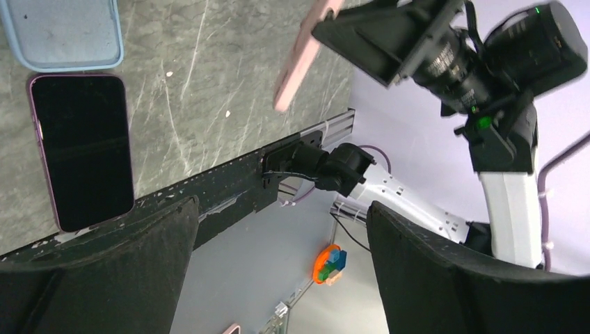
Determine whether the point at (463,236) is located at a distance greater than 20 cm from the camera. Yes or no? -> Yes.
